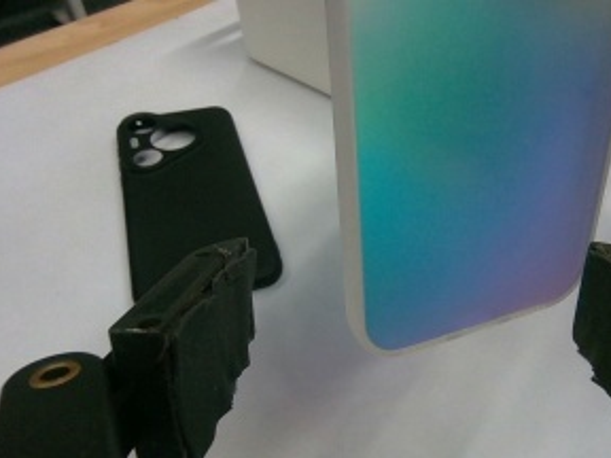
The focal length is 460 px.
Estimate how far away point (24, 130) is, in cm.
31.6
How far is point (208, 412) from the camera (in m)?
0.078
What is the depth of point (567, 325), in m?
0.255
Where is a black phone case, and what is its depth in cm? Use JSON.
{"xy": [194, 206], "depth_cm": 27.2}
